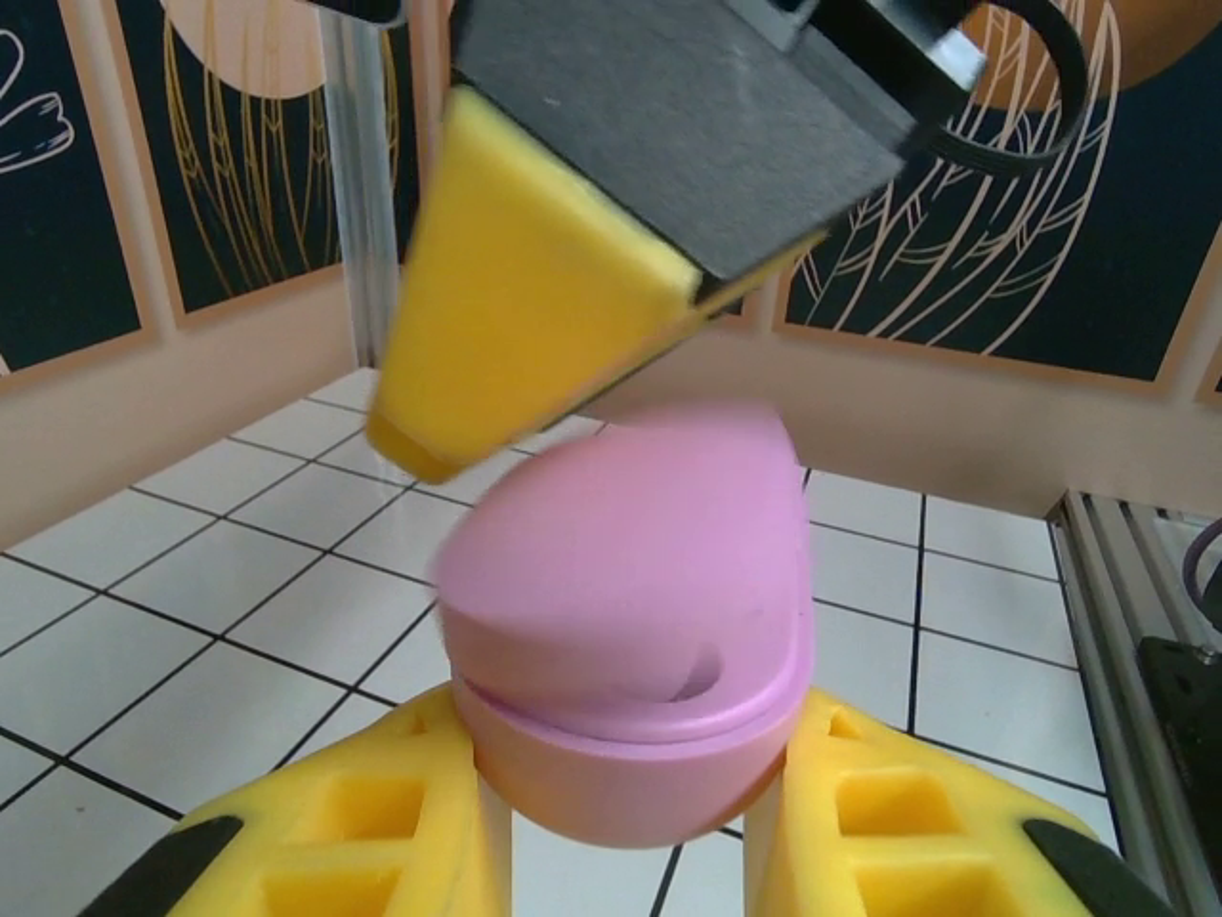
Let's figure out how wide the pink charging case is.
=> About 40 millimetres.
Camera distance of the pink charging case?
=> About 74 millimetres.
